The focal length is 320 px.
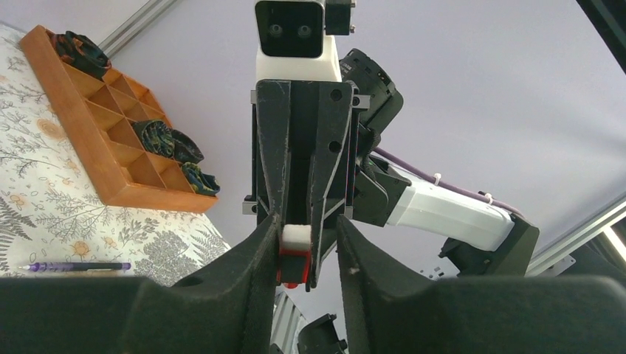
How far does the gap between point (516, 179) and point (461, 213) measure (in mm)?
499

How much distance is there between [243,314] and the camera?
70mm

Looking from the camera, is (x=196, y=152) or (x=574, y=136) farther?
(x=574, y=136)

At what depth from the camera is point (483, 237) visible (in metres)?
0.40

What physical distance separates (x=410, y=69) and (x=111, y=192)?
2.168ft

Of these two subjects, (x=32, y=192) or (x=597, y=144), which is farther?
(x=597, y=144)

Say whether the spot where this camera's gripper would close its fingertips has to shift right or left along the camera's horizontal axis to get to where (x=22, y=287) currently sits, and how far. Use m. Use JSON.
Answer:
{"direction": "left", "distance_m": 0.029}

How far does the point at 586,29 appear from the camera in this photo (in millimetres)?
729

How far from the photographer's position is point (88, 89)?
572mm

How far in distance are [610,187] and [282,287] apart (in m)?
0.83

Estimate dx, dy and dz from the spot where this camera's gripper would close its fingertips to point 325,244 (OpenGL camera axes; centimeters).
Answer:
(0.9, -2.1, -4.8)

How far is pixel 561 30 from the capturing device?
73.1cm

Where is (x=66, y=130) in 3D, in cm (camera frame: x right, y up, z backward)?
(-38.2, 7.6, -48.1)

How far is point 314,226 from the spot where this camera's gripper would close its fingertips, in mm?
15

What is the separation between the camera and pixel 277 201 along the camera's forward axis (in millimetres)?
169

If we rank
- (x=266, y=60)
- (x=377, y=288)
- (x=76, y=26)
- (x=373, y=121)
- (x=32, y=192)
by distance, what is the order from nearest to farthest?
1. (x=377, y=288)
2. (x=266, y=60)
3. (x=373, y=121)
4. (x=32, y=192)
5. (x=76, y=26)

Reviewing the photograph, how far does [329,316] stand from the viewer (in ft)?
1.58

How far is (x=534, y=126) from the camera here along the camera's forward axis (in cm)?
74.9

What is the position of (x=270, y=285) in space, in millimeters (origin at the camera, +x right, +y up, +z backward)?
(-16, -38, -114)

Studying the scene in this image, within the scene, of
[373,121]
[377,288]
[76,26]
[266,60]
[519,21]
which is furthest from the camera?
[519,21]

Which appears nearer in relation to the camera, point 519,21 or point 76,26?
point 76,26

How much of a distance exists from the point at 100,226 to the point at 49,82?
272 mm

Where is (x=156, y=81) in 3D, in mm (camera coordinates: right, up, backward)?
(-389, 243, -773)

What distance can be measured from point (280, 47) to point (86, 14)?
69.0 cm

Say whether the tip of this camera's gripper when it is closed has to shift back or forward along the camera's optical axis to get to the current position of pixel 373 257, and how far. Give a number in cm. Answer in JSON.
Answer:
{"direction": "back", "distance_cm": 5.6}

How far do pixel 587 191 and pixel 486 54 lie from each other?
1.355ft

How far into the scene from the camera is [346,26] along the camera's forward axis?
212mm
